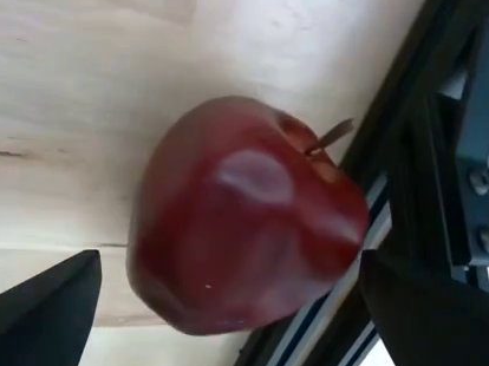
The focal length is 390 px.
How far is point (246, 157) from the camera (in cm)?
9.3
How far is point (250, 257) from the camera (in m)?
0.098
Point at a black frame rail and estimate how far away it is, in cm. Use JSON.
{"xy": [418, 172], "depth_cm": 13.3}
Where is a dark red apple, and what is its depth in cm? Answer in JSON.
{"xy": [241, 220], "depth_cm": 9.4}
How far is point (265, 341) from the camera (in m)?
0.215
